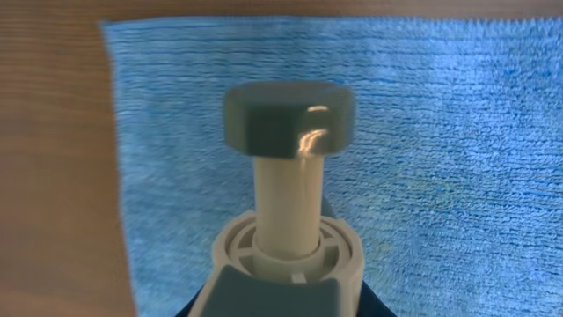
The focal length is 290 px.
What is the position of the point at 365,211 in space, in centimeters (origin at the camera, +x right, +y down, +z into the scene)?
(5.6, 3.3, 17.8)

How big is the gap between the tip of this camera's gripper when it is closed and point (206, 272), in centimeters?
13.7

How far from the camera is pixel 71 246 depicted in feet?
0.774

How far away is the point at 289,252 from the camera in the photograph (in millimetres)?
73

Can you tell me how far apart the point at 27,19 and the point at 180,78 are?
0.119 meters

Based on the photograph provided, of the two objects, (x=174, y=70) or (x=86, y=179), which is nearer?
(x=174, y=70)

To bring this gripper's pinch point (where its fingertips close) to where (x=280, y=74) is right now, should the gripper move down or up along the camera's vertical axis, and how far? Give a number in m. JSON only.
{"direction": "up", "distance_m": 0.086}

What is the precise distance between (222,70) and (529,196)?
19.0 cm

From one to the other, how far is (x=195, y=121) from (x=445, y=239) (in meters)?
0.172

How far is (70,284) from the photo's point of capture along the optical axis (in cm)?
24.7

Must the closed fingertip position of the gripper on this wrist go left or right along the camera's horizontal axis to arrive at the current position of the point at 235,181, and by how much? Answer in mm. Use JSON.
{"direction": "left", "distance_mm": 27}

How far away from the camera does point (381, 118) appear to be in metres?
0.163

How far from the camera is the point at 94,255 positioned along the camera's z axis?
23.3 centimetres

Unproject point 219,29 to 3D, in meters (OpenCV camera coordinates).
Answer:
(-0.033, -0.077, 0.168)

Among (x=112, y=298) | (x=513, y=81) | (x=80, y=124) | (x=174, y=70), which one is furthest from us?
(x=112, y=298)

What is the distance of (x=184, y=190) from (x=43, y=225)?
13.9 cm

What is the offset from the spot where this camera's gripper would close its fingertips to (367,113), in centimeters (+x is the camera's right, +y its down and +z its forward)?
(5.2, -6.2, 6.7)

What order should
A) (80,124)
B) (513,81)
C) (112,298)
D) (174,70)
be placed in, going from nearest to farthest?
(513,81)
(174,70)
(80,124)
(112,298)

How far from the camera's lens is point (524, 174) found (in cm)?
15.5

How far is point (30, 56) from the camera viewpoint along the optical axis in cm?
20.0

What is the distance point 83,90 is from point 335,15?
0.576ft

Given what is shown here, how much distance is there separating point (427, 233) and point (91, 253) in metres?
0.253

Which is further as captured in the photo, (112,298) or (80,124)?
(112,298)

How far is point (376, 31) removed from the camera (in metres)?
0.153

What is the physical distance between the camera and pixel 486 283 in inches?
6.83

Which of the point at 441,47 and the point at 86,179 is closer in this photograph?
the point at 441,47

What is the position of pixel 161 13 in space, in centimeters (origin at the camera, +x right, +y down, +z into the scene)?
(-7.0, -8.9, 17.3)
